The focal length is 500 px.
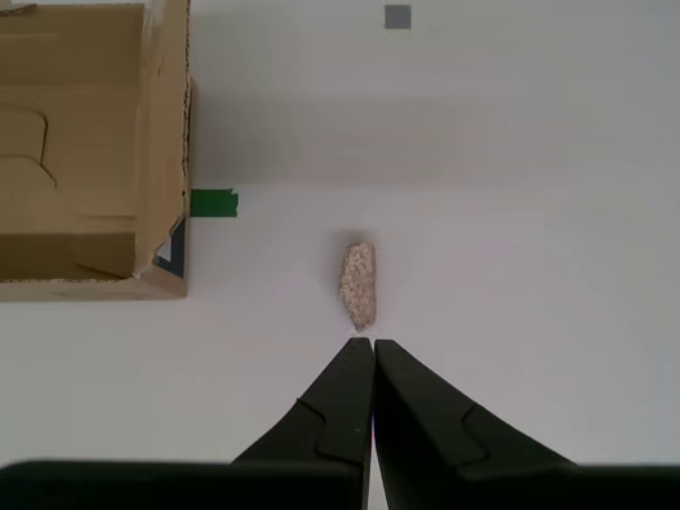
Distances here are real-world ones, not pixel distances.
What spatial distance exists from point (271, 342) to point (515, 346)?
0.660 ft

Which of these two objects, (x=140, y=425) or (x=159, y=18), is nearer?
(x=159, y=18)

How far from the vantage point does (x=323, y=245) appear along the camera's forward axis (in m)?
0.432

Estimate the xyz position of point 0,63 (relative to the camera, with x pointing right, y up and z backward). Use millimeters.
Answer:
(-295, 166, -427)

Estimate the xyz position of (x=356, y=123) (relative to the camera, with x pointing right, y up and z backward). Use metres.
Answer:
(0.015, 0.120, -0.460)

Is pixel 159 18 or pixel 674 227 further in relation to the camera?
pixel 674 227

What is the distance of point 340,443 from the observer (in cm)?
6.1

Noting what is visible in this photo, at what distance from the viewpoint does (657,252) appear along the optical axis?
0.432 metres

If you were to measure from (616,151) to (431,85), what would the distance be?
0.176m

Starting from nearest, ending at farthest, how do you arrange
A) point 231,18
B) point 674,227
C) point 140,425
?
point 140,425
point 674,227
point 231,18

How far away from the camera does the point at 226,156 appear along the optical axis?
1.482 feet

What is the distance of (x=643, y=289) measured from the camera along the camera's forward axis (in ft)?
1.392

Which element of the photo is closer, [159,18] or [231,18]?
[159,18]

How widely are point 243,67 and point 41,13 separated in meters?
0.168

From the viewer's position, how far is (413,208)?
44.0 cm

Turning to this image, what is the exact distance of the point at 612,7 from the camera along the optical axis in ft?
1.605

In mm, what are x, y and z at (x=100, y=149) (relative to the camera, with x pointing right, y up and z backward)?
(-216, 95, -446)

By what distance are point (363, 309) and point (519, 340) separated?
5.29 inches

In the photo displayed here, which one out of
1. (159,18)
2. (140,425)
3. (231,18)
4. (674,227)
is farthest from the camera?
(231,18)

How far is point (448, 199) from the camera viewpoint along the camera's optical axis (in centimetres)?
44.2

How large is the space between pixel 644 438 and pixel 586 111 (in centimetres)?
28.6

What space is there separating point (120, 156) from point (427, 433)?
446 millimetres

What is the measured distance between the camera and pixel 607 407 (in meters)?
0.401
